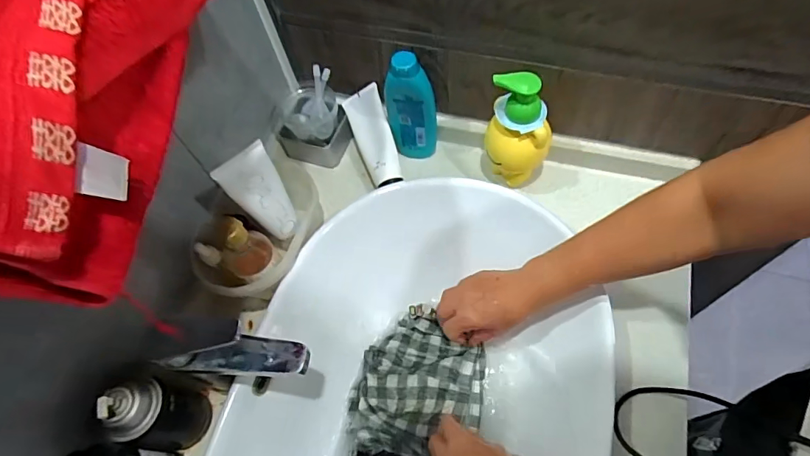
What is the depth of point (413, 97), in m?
0.595
